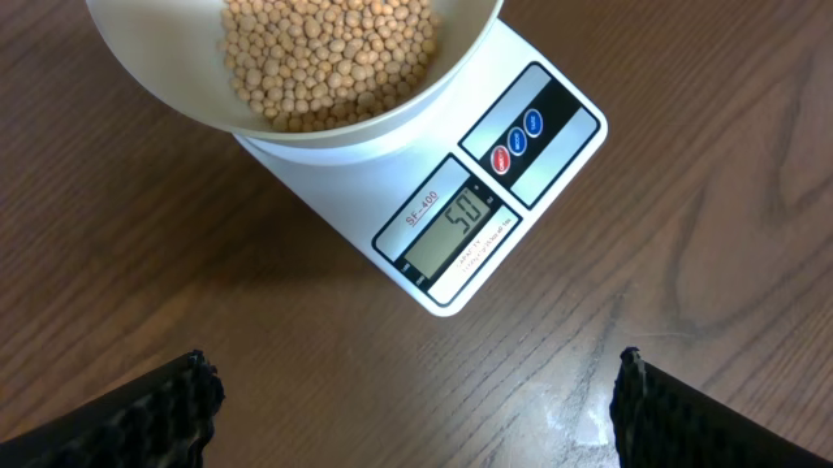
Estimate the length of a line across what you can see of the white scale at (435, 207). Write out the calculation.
Physical span ≈ 15.3 cm
Opposite edges: (340, 232), (517, 35)
Span in pixels = √((517 - 340)² + (232 - 35)²) = 265 px
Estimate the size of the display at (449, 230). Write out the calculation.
Physical span ≈ 5.2 cm
Opposite edges: (417, 268), (478, 199)
Span in pixels = √((478 - 417)² + (268 - 199)²) = 92 px
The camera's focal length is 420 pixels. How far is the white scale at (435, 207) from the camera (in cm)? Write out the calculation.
Depth = focal length · physical span / span in pixels = 420 · 15.3 / 265 = 24.2 cm
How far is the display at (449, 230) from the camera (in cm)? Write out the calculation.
Depth = focal length · physical span / span in pixels = 420 · 5.2 / 92 = 23.7 cm
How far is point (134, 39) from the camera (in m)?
0.168
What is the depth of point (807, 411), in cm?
24.5
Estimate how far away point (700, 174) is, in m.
0.259
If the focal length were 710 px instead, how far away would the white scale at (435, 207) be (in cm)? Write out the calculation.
Depth = focal length · physical span / span in pixels = 710 · 15.3 / 265 = 41.0 cm
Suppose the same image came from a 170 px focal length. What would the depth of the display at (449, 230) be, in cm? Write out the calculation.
Depth = focal length · physical span / span in pixels = 170 · 5.2 / 92 = 9.6 cm
